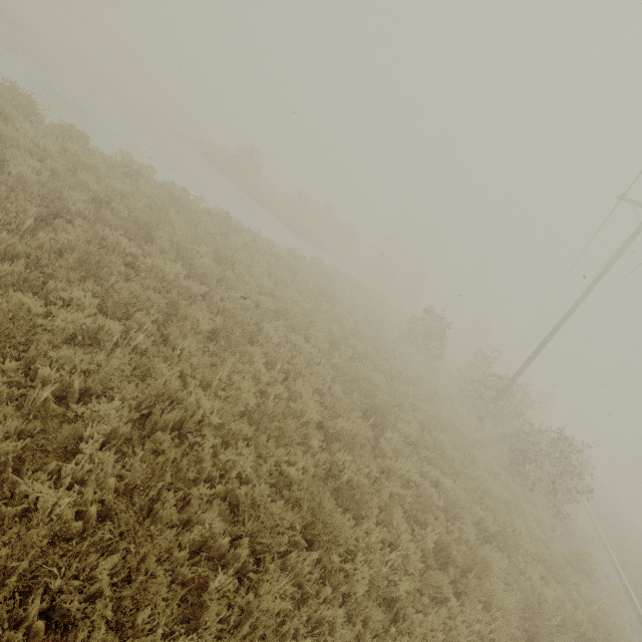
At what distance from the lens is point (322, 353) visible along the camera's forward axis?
9.19 m

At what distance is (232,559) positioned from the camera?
11.5 feet

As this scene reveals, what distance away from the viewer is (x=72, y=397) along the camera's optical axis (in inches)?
145

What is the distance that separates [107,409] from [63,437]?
0.45 meters

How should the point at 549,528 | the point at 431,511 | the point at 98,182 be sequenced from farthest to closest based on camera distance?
the point at 549,528 → the point at 98,182 → the point at 431,511

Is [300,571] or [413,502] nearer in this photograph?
[300,571]

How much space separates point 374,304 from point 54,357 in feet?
63.5

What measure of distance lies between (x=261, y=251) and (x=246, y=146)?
19.9 meters

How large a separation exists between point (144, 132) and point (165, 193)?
1069 centimetres

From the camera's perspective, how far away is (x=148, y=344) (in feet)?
16.3

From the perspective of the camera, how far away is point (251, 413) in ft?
18.0

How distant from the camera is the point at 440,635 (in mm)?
4320

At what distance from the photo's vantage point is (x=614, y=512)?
21.8 m

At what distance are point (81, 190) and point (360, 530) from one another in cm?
868

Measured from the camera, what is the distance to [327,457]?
595 cm

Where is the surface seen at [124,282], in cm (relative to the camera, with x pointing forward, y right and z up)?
(560, -342, 67)

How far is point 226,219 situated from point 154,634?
42.0ft

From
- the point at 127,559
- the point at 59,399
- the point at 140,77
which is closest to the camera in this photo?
the point at 127,559

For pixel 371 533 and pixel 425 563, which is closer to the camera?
pixel 371 533

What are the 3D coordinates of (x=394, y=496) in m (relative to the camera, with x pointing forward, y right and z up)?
(6.38, 1.47, -3.48)

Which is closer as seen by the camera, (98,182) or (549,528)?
(98,182)
